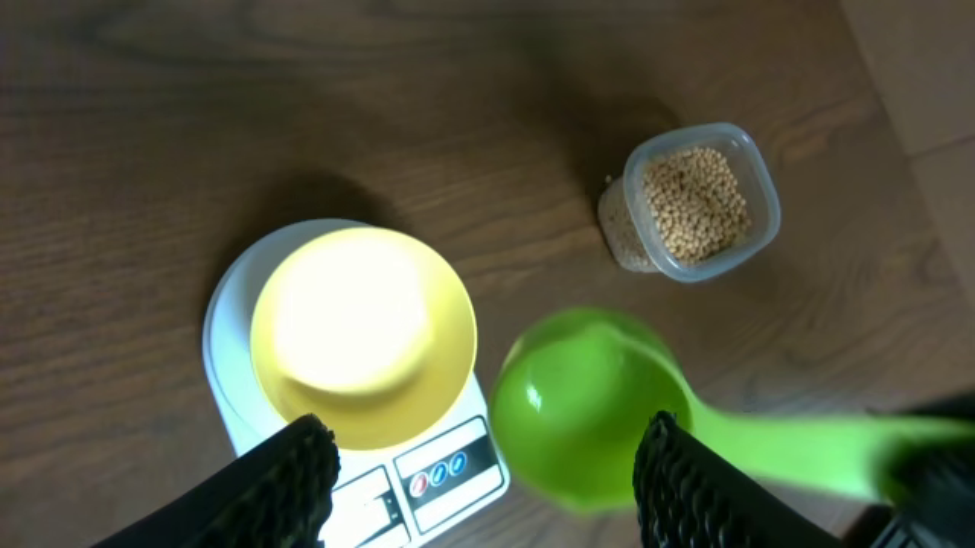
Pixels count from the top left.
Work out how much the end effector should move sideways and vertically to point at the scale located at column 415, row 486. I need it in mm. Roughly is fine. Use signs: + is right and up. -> -49, -193
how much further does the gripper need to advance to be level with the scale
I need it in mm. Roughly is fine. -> 156
